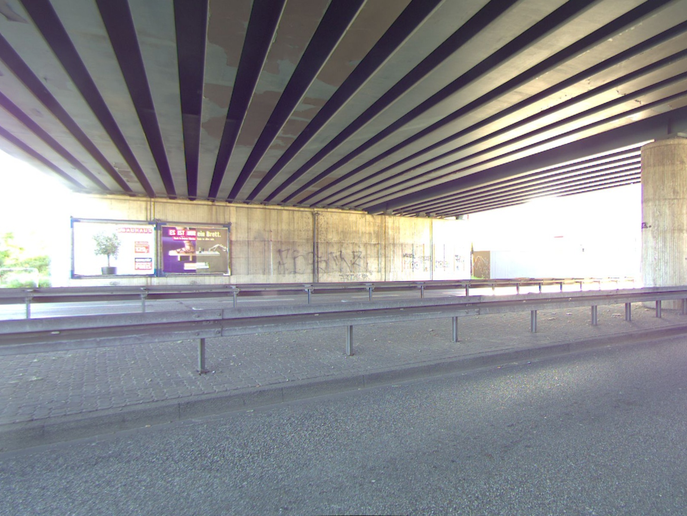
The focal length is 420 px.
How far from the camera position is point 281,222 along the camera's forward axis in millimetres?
26741

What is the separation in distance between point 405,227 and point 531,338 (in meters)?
24.5

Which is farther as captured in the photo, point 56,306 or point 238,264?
point 238,264

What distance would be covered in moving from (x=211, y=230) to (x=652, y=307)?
21.3 m

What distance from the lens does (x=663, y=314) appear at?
9658mm

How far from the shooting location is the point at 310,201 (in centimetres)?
3034

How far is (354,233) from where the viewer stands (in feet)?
95.7

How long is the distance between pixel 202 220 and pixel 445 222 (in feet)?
59.9

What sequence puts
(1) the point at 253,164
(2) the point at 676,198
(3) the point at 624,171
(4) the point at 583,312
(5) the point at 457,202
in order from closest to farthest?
(4) the point at 583,312
(2) the point at 676,198
(1) the point at 253,164
(3) the point at 624,171
(5) the point at 457,202

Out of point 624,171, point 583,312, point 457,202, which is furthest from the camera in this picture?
point 457,202

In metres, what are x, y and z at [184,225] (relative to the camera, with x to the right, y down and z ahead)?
(-8.82, -1.72, 24.00)

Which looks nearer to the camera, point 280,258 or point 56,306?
point 56,306

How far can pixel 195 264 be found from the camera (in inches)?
956

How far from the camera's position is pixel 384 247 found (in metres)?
30.3

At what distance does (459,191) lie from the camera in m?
24.0

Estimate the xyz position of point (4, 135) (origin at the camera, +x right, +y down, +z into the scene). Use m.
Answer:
(-11.05, -3.84, 14.42)

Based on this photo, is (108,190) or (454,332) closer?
(454,332)

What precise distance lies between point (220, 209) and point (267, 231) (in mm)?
3012

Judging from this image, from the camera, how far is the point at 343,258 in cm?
2871

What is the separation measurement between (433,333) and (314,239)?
20915 mm

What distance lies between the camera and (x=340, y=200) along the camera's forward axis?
89.9 ft

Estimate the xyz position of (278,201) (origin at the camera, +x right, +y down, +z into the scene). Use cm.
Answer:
(-459, -387, 3032)

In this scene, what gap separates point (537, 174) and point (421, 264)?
521 inches
